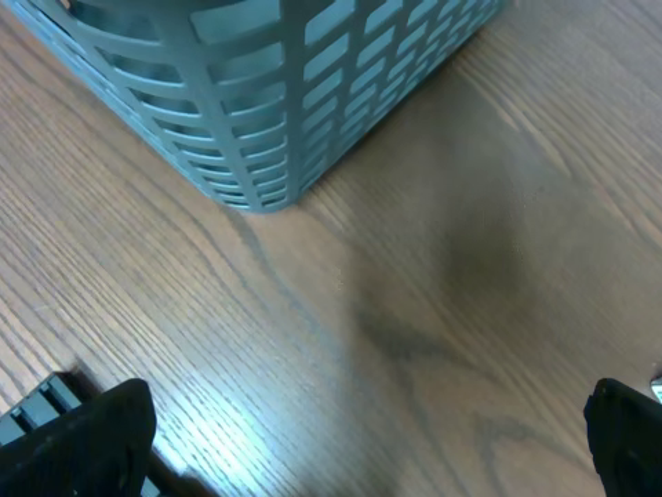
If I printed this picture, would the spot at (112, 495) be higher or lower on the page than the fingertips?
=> lower
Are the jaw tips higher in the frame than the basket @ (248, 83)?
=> no
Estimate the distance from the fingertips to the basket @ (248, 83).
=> 12.8 centimeters
